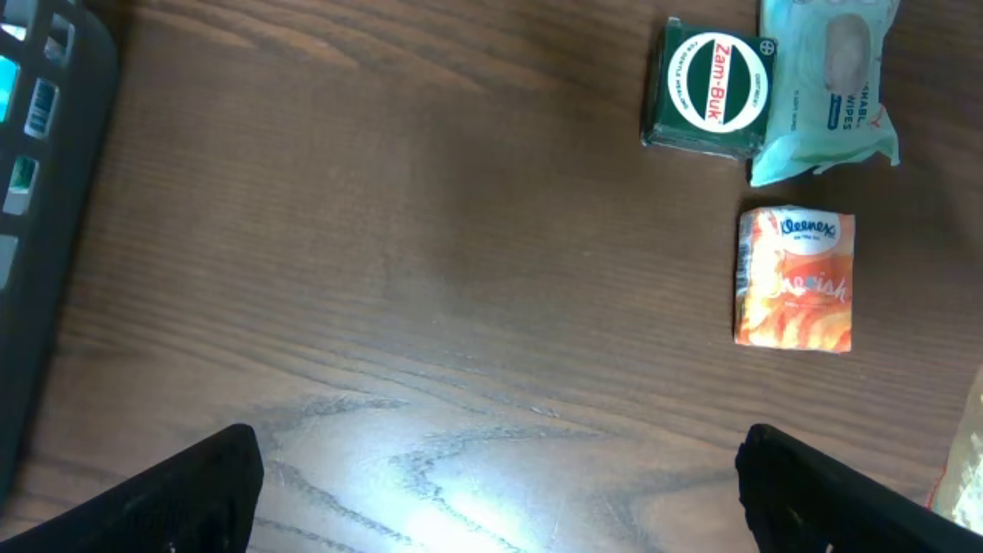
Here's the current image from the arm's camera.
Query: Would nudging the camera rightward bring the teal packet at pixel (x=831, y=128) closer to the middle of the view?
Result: Yes.
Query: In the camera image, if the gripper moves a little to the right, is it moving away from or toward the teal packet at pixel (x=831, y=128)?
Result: Toward.
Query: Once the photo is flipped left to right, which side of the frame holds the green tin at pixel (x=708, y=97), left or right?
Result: Left.
